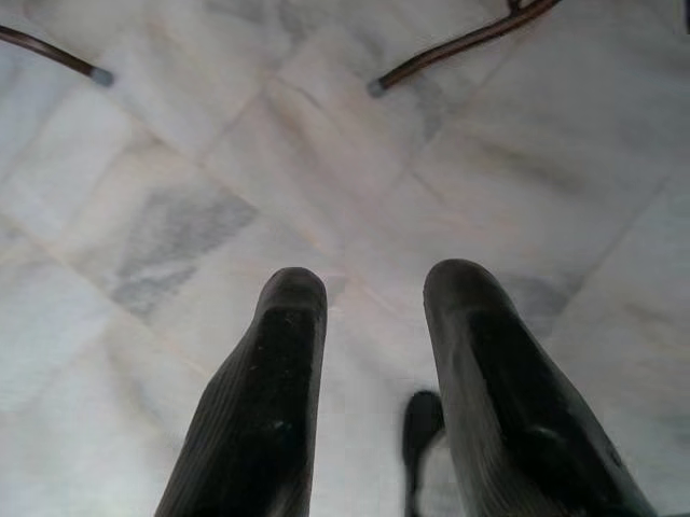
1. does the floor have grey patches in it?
Yes, there are grey patches in the floor.
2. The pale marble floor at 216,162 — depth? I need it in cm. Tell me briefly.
The camera is 71.1 cm from the pale marble floor at 216,162.
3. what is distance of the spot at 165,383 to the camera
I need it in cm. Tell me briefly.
The camera is 65.0 cm from the spot at 165,383.
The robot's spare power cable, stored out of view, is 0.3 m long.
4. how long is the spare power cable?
0.3 m
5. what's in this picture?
Two black gripper fingers point out over a pale marble-look floor, with brown curved legs with grey tips at the top and a dark rounded object near the bottom.
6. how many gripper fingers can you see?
Two gripper fingers
